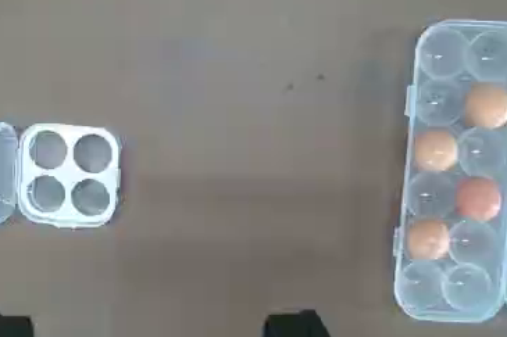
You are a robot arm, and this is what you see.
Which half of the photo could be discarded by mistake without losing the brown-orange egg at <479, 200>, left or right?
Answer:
Left.
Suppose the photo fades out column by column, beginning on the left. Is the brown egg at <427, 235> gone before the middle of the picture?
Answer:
No.
